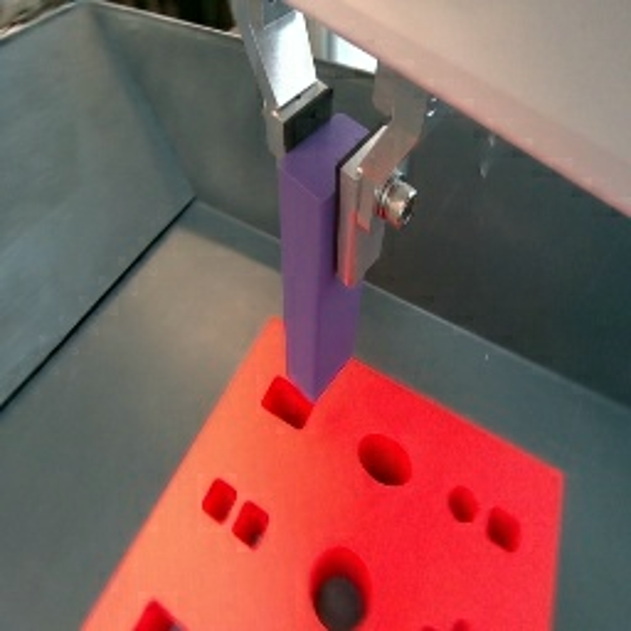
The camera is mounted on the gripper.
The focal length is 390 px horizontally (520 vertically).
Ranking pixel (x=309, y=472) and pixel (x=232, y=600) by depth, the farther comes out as pixel (x=309, y=472).
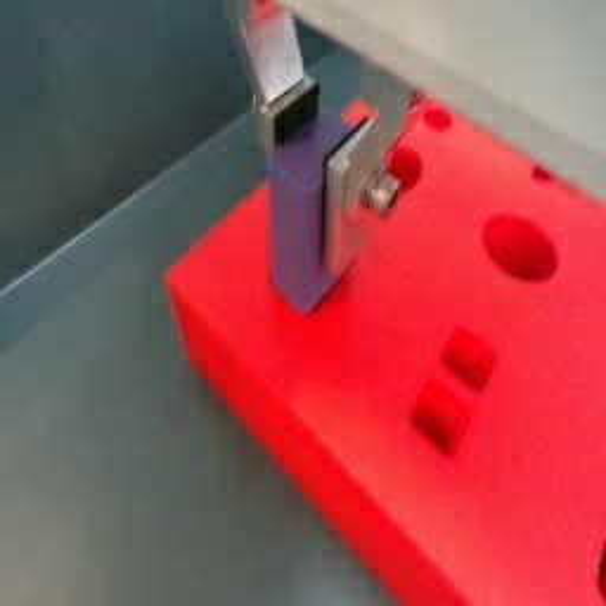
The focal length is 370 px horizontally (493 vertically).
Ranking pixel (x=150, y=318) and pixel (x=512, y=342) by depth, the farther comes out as pixel (x=150, y=318).
